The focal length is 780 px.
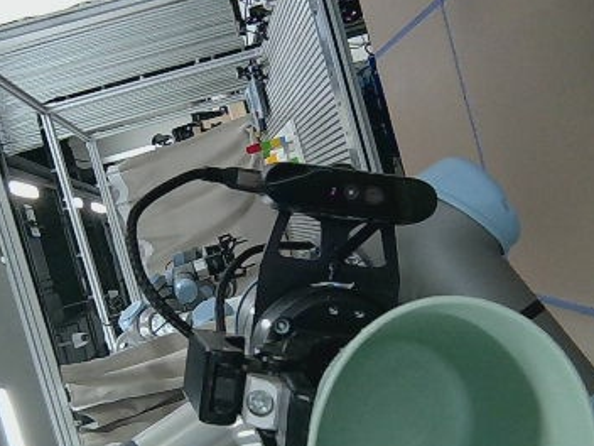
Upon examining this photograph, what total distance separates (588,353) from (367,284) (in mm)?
612

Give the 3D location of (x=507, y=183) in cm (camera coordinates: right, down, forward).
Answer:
(26.2, -4.9, 100.0)

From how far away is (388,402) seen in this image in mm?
336

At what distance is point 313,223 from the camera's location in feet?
1.275

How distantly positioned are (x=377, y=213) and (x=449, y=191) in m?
0.128

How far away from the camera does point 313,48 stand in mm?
2218

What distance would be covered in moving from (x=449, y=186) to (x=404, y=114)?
87.9 cm

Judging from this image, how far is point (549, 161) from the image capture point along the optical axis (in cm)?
86.6

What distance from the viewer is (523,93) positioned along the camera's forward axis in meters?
0.883

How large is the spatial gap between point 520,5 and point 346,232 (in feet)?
1.794

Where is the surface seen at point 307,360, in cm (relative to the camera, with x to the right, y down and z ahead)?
(0.5, 6.2, 34.8)

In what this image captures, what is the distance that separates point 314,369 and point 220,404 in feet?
0.149

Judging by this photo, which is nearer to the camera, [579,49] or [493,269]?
[493,269]

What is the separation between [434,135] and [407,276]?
31.19 inches

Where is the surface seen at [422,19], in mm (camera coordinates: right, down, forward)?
(177, -288, 1135)

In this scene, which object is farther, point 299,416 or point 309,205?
point 309,205

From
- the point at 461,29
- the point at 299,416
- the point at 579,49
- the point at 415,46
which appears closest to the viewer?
the point at 299,416

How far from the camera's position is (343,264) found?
37.8cm

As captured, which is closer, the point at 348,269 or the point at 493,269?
the point at 348,269

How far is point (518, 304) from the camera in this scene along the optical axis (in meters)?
0.462

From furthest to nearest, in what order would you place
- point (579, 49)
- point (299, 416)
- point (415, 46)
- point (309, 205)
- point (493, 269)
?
point (415, 46), point (579, 49), point (493, 269), point (309, 205), point (299, 416)

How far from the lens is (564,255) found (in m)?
0.893

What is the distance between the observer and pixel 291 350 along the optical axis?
350 mm
